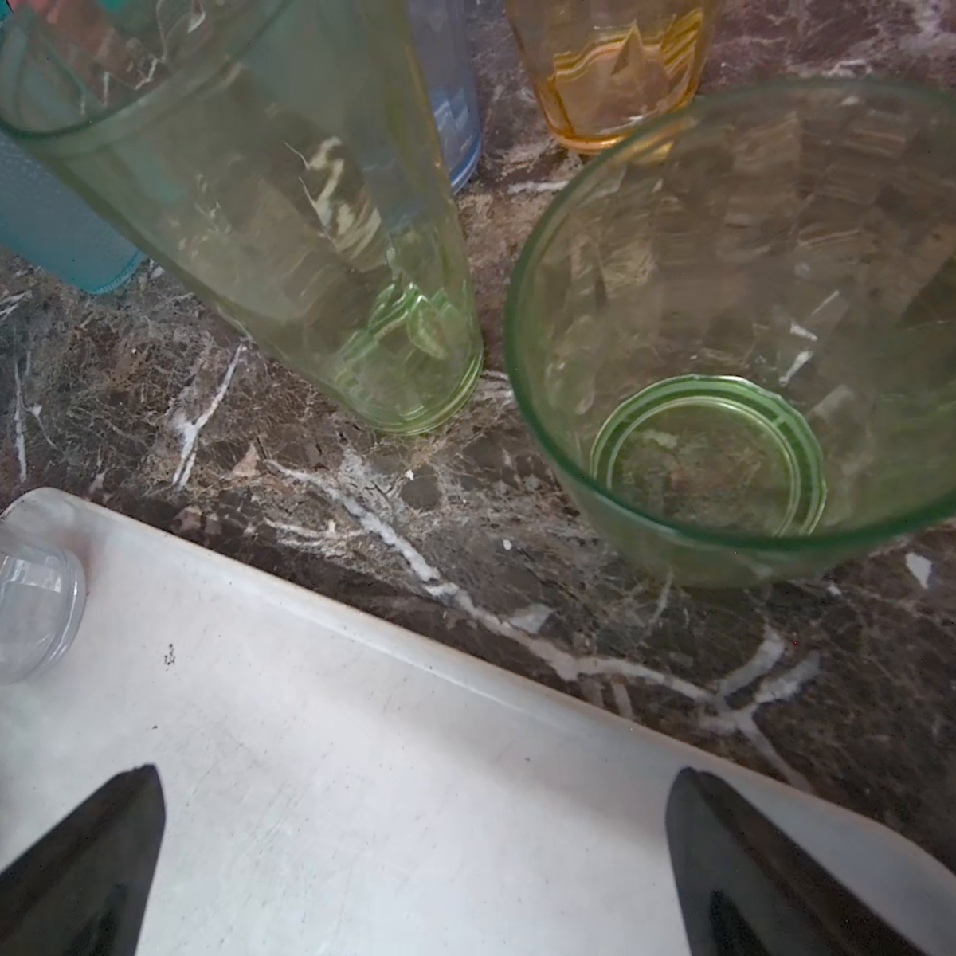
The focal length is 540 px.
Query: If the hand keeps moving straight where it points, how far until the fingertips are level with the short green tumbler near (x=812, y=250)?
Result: 0.066 m.
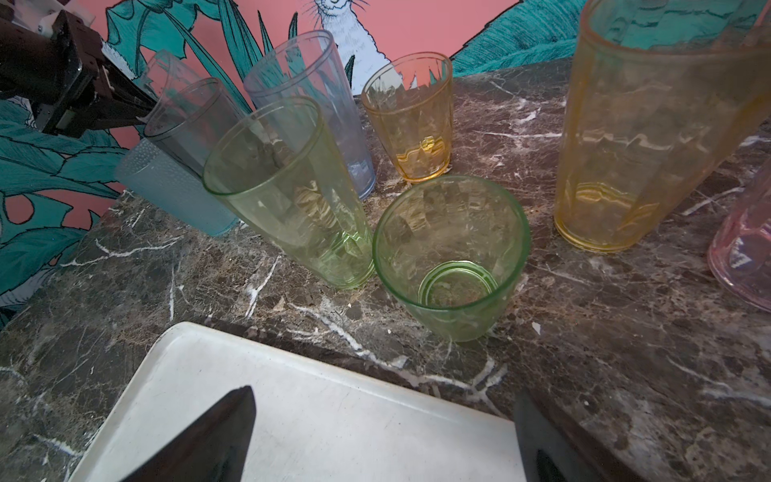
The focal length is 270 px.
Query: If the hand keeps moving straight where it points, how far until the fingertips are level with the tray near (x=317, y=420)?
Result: 0.067 m.
